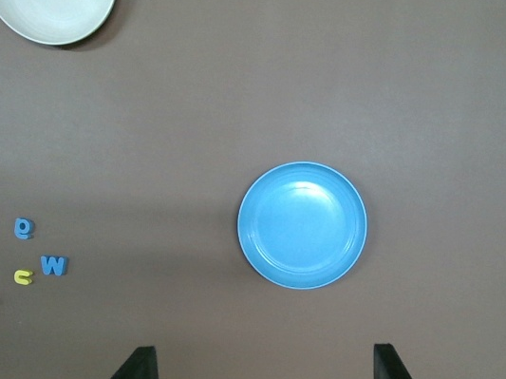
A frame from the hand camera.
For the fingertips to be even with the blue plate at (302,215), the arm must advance 0.42 m.
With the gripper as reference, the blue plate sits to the right.
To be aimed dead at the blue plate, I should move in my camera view up.
